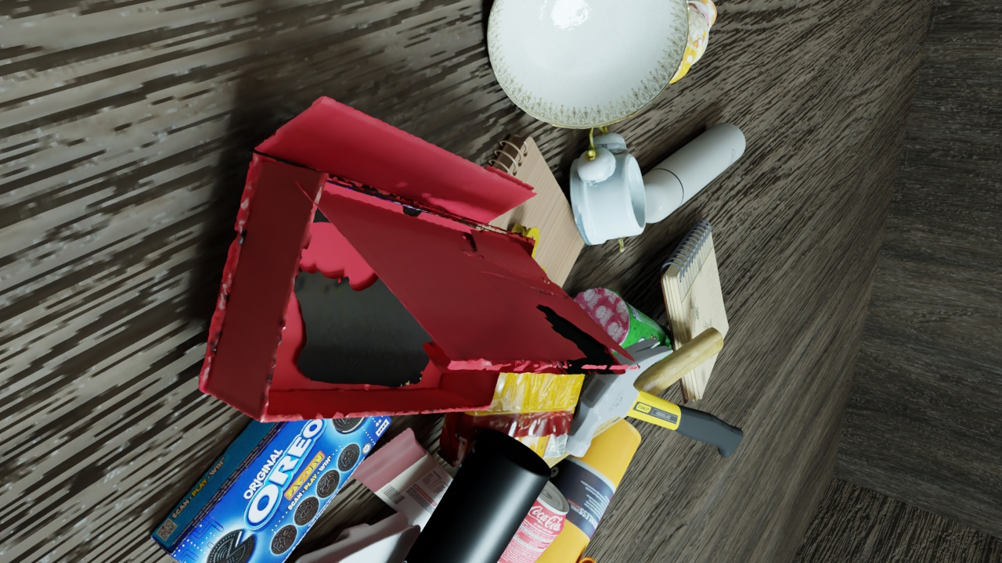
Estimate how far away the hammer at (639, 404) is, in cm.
75.9
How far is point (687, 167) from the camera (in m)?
0.806
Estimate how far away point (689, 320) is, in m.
0.879
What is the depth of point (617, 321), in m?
0.763
